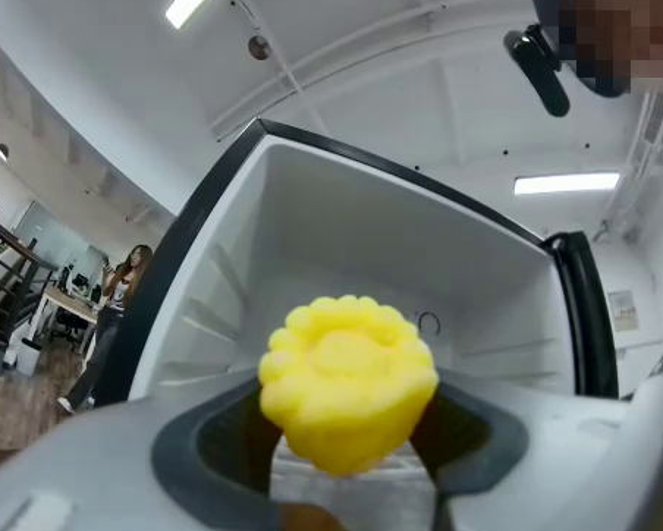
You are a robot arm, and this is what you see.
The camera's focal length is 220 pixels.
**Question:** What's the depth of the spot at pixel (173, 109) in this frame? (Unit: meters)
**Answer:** 2.013 meters

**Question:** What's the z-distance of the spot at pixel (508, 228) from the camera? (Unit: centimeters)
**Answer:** 21.9 centimeters

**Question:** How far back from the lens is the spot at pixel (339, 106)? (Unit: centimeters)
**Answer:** 208.3 centimeters

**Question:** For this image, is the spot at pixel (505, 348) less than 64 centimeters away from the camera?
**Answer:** Yes

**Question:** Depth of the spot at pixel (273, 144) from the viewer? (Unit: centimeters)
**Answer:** 18.0 centimeters

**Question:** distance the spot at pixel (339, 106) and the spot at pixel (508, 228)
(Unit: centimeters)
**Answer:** 251.7 centimeters

